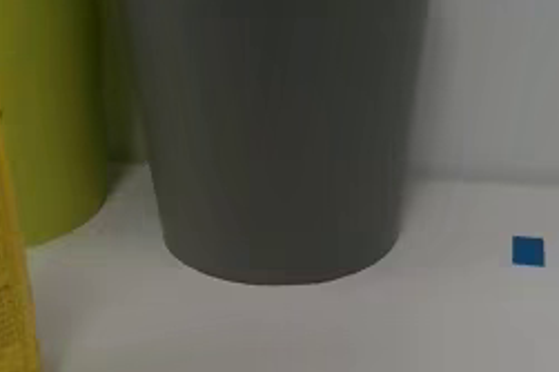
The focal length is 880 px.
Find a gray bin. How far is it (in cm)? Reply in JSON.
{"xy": [275, 54], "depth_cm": 45.2}
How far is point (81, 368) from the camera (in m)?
0.450
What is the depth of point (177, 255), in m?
0.556
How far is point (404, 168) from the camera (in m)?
0.535
